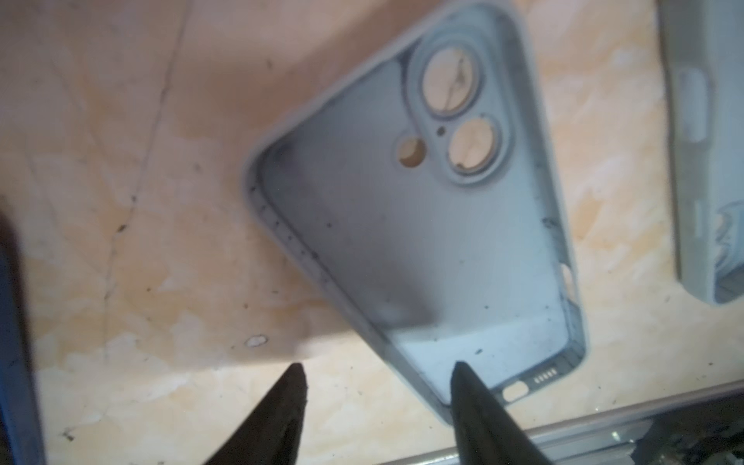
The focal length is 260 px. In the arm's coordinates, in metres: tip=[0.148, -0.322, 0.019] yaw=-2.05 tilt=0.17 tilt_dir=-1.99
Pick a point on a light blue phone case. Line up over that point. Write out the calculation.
Light blue phone case: pixel (422, 225)
Going straight down, the gripper lands at: (369, 350)
Gap right in the picture ≈ 0.018 m
Gap up in the picture ≈ 0.051 m
Picture right, in the arm's axes = (cos(yaw), sin(yaw)) = (cos(-2.05), sin(-2.05)) = (-0.461, -0.887)
Picture up, in the arm's axes = (-sin(yaw), cos(yaw)) = (0.887, -0.461)
Move = gap right × picture right + gap up × picture up = 0.018 × (-0.461, -0.887) + 0.051 × (0.887, -0.461) = (0.037, -0.039) m
New position = tip + move = (0.148, -0.322) + (0.037, -0.039) = (0.185, -0.361) m
Length of the move = √(0.037² + (-0.039)²) = 0.054 m
Lined up before moving (within 0.02 m)? 0.054 ≥ 0.02, so no
